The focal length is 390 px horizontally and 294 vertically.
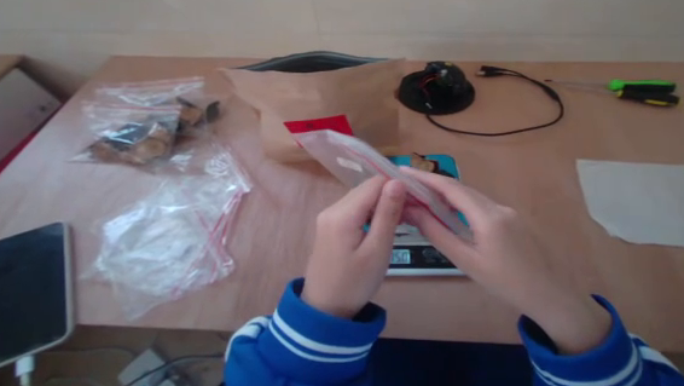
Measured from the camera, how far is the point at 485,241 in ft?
0.838

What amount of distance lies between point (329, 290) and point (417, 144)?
324 millimetres

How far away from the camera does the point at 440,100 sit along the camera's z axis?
549 millimetres

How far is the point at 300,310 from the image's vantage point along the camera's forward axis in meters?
0.283

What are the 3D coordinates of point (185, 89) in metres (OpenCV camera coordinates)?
(-0.221, -0.190, 0.530)

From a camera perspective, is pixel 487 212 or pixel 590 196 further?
pixel 590 196

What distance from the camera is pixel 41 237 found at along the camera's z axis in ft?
1.609

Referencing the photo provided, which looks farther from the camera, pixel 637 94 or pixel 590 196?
pixel 637 94

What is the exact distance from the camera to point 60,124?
0.578m

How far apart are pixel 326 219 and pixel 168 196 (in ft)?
1.010

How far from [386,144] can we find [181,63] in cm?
42.8

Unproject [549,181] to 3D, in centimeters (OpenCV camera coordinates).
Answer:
(26.1, -1.7, 47.9)

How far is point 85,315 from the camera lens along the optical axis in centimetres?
45.4

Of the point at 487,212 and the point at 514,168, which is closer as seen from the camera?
the point at 487,212

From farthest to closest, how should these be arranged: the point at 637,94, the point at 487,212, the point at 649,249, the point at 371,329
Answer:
the point at 637,94 > the point at 649,249 > the point at 371,329 > the point at 487,212

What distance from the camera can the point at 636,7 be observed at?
0.453m

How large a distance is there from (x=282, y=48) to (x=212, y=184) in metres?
0.316

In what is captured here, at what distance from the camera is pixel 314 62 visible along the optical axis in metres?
0.336

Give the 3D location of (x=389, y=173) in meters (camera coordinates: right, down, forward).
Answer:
(0.032, -0.017, 0.262)

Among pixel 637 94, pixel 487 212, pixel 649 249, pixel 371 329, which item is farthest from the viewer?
pixel 637 94

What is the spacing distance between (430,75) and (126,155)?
0.450m

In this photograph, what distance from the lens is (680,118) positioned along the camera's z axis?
503 mm

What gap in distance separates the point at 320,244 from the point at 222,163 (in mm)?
305
